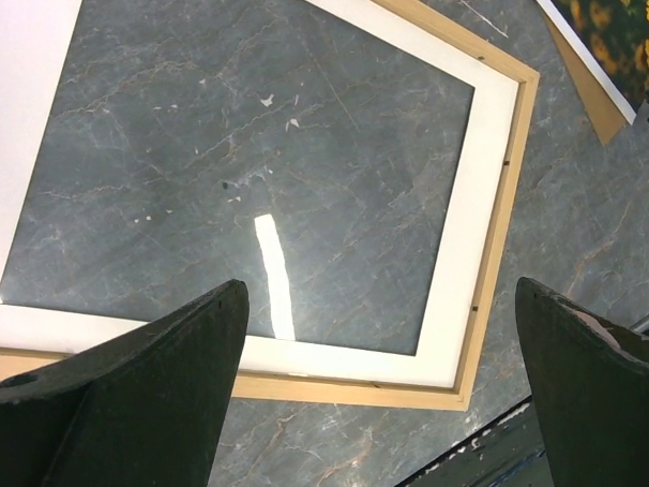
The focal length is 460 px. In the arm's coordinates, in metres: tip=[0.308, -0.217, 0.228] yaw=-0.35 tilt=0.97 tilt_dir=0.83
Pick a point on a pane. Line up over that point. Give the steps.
Pane: pixel (250, 148)
Where the gripper would land: (237, 253)
Offset right in the image ≈ 0.008 m
Offset up in the image ≈ 0.076 m
Image right, in the arm's axes = (cos(yaw), sin(yaw)) = (cos(-0.35), sin(-0.35)) = (0.939, -0.343)
Image up, in the arm's axes = (-sin(yaw), cos(yaw)) = (0.343, 0.939)
Move = offset right × image right + offset up × image up = 0.008 × (0.939, -0.343) + 0.076 × (0.343, 0.939) = (0.034, 0.069) m
New position = tip + move = (0.308, -0.217) + (0.034, 0.069) = (0.342, -0.148) m
Distance to move = √(0.034² + 0.069²) = 0.077 m
Lined up already (within 0.02 m)? 0.077 ≥ 0.02, so no
